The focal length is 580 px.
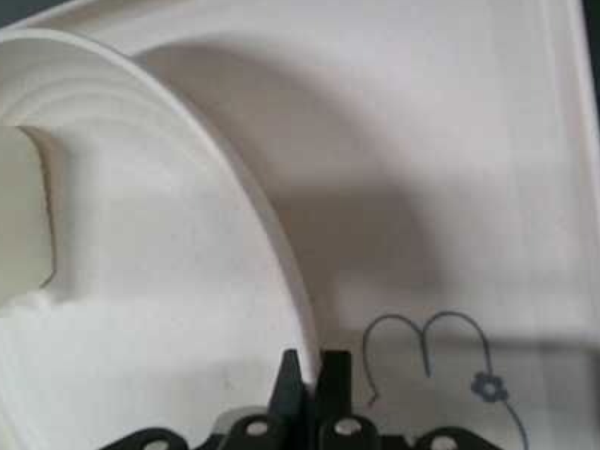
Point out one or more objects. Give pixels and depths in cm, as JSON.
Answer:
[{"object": "tray", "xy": [489, 126], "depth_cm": 15.2}, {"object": "plate", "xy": [143, 411], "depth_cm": 20.9}]

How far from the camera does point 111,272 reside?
0.692ft

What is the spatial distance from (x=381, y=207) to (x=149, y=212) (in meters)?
0.079

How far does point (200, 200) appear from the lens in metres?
0.188

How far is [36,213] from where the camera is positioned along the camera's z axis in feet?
0.675

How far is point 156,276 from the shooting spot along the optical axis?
201 mm

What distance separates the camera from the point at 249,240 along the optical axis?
0.182 metres

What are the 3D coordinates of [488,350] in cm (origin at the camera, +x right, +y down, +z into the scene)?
(5.4, 3.6, 16.6)

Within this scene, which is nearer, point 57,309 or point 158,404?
point 158,404

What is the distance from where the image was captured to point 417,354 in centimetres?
17.7

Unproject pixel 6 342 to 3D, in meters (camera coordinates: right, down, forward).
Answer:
(-0.117, 0.047, 0.243)

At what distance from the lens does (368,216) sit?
176 millimetres

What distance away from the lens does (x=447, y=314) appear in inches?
6.68

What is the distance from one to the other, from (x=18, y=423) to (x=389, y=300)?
156 millimetres

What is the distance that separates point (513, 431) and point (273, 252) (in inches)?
3.44

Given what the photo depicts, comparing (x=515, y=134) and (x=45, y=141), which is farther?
(x=45, y=141)

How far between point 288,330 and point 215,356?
0.031m
